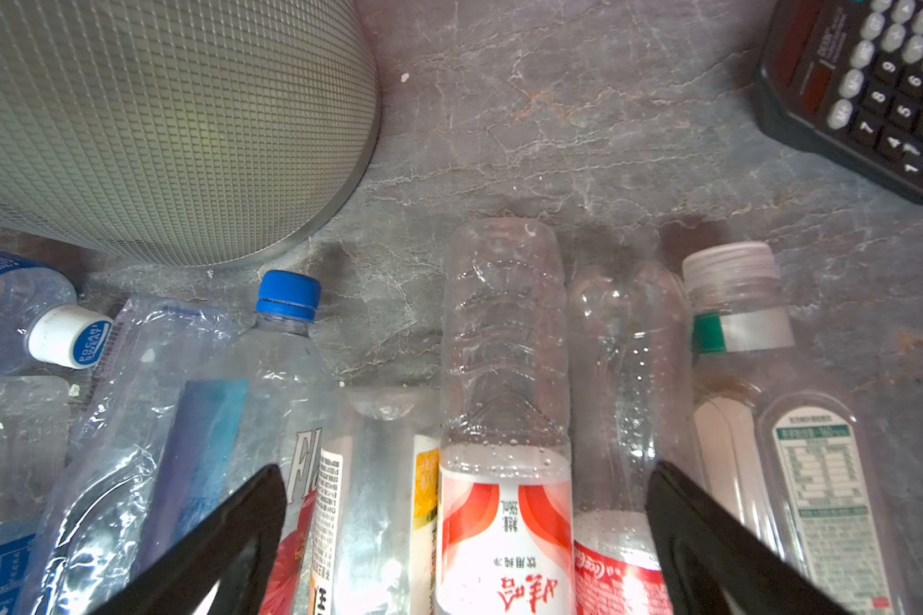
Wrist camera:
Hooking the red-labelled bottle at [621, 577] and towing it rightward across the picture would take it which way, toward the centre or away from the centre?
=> away from the centre
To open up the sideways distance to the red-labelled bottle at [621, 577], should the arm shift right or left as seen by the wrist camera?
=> left
